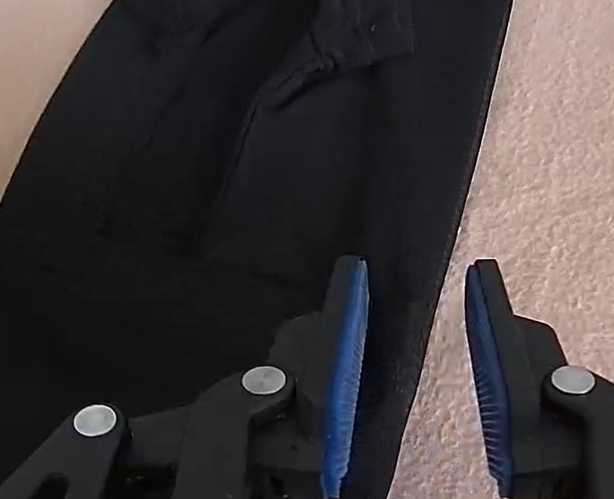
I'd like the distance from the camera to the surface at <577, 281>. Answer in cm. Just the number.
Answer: 14.7
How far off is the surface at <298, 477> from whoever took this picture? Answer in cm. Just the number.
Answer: 7.0
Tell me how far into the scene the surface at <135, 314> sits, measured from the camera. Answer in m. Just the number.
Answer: 0.174
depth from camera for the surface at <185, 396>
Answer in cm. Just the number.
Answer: 16.1
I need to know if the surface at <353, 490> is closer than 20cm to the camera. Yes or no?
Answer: yes
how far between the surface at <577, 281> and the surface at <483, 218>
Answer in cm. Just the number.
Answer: 3.6
